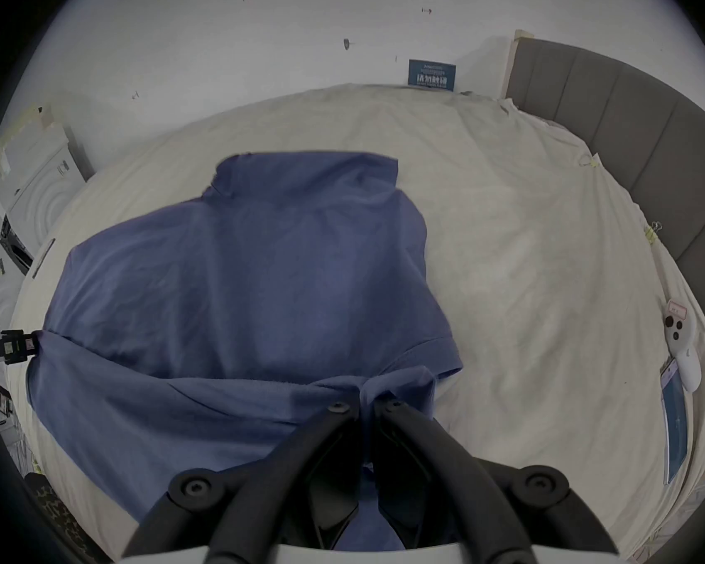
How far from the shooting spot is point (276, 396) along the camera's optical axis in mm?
117

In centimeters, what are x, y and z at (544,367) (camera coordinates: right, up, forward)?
(13.5, -6.0, 12.2)

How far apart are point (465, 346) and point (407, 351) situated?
4.6 centimetres

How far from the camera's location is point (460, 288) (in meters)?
0.162

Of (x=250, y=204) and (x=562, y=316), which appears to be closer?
(x=562, y=316)

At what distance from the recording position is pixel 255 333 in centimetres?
15.1

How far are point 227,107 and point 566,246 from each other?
3.732ft

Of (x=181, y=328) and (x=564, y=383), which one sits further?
(x=181, y=328)

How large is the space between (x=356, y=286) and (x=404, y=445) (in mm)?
109

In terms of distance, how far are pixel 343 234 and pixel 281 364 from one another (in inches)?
4.17

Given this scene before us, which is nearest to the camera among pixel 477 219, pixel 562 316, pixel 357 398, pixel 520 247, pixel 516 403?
pixel 357 398

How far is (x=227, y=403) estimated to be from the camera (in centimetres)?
11.9

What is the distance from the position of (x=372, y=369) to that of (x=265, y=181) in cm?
19.4

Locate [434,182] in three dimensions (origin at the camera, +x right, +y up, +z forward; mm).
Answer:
(88, 109, 231)

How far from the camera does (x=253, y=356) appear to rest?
0.143m

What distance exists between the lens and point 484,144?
28.6 centimetres

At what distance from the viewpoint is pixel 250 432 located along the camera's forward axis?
0.116 m

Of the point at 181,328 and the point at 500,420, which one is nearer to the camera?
the point at 500,420

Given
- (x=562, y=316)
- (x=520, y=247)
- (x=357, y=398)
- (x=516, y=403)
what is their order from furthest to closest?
(x=520, y=247) → (x=562, y=316) → (x=516, y=403) → (x=357, y=398)

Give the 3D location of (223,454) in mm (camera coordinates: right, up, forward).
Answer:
(-82, -104, 105)

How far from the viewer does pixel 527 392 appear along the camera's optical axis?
4.57 inches

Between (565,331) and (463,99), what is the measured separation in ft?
2.291

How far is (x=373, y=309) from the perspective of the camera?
5.82 inches
